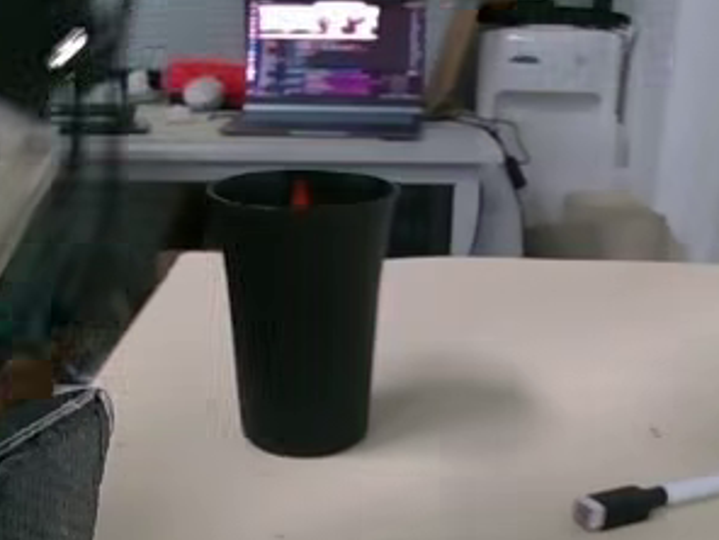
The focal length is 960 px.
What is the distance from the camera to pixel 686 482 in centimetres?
38.1

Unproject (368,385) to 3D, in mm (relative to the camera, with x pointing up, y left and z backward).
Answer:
(-52, -3, -425)

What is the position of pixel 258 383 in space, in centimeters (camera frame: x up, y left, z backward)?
(-4.9, 4.4, -41.1)

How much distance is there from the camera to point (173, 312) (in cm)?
59.7

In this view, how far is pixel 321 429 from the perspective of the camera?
414 millimetres

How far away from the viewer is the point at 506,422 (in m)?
0.451

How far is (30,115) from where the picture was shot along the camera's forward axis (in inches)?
9.99

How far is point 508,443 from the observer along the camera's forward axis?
432 millimetres

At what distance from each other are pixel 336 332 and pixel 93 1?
0.180m

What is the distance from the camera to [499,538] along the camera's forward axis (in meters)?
0.354

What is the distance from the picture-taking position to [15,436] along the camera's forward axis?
77 millimetres

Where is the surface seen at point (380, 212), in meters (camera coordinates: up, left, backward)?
(0.023, -0.008, -0.397)

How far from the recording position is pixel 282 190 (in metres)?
0.457
